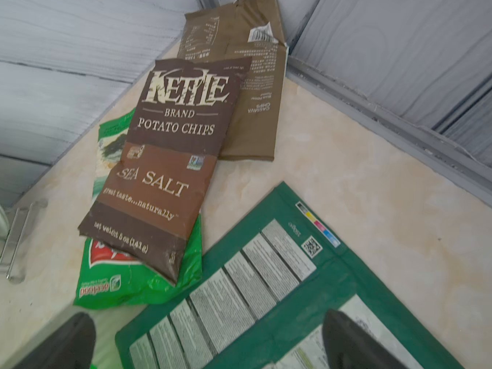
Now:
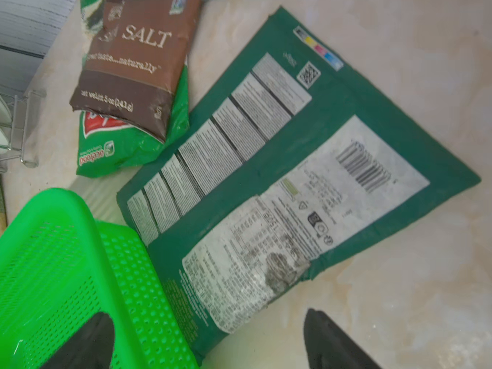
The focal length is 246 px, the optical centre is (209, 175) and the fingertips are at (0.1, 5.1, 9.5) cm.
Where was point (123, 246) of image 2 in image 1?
out of view
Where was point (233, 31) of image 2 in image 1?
[242, 190]
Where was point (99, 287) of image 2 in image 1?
out of view
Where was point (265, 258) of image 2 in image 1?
out of view
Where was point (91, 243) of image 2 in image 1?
out of view
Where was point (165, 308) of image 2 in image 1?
out of view
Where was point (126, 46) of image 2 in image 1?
[145, 190]
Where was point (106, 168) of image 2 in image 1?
[108, 302]
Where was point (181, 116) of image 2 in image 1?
[195, 264]
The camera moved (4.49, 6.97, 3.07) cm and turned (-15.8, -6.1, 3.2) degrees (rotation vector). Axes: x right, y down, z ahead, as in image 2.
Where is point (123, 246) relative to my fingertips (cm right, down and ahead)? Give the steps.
Match in image 1: out of view, so can't triangulate
Estimated depth ≈ 21.7 cm
Right of the camera ≈ -7.6 cm
Down from the camera ≈ 5.8 cm
From the fingertips = (right, down, depth) − fingertips = (-7.6, 5.8, 21.7) − (0.1, 5.1, 9.5) = (-7.7, 0.7, 12.2) cm
Between the fingers? no
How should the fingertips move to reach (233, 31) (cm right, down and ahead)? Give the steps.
Match in image 1: (242, 190)
Lens distortion: small, but non-square pixels can throw off triangulation
Estimated depth ≈ 24.8 cm
Right of the camera ≈ 2.4 cm
Down from the camera ≈ -13.6 cm
From the fingertips = (right, down, depth) − fingertips = (2.4, -13.6, 24.8) − (0.1, 5.1, 9.5) = (2.3, -18.7, 15.3) cm
Between the fingers? no
